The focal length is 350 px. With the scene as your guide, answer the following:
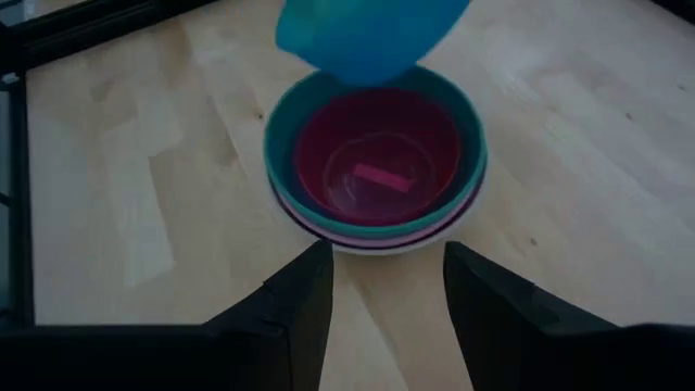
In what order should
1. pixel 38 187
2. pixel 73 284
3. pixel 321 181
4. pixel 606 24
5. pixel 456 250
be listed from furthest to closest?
pixel 606 24, pixel 38 187, pixel 73 284, pixel 321 181, pixel 456 250

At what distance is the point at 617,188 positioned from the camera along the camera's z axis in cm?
31.3

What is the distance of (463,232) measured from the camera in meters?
0.303

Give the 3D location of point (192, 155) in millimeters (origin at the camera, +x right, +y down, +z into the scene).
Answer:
(-166, -43, 368)

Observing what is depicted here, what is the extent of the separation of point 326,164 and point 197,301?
0.515ft

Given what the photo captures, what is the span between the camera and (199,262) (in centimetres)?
30.8

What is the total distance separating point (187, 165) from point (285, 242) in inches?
5.62

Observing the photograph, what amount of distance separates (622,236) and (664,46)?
0.835 feet

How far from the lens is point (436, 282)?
0.930ft

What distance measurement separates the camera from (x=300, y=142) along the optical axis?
27.2cm

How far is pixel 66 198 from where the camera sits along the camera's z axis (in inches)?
14.10

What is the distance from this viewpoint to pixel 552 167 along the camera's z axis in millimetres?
327

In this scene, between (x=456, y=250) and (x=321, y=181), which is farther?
(x=321, y=181)

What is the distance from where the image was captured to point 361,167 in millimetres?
291

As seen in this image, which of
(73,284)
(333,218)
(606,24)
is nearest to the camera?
(333,218)

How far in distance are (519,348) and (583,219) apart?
11.57 inches

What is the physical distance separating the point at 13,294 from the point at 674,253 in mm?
566

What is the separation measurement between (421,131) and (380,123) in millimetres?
36

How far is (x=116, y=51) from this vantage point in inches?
18.51

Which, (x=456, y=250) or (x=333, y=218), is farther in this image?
(x=333, y=218)

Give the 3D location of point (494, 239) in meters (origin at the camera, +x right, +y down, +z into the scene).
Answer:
(0.123, 0.036, 0.298)

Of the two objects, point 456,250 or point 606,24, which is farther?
point 606,24

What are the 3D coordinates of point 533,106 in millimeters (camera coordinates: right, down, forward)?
(190, -93, 362)
